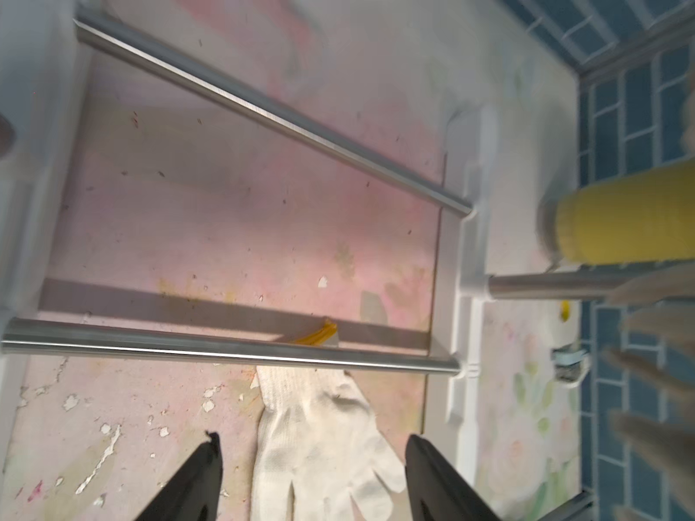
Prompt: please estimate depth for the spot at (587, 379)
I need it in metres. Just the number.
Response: 0.575

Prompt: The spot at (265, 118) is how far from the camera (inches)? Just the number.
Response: 9.0

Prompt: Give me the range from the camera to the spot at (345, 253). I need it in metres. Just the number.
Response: 0.274

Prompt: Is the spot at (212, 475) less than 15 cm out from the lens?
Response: Yes

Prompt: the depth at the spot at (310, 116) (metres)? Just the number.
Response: 0.262

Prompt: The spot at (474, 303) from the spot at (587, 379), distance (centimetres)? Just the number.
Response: 44.2

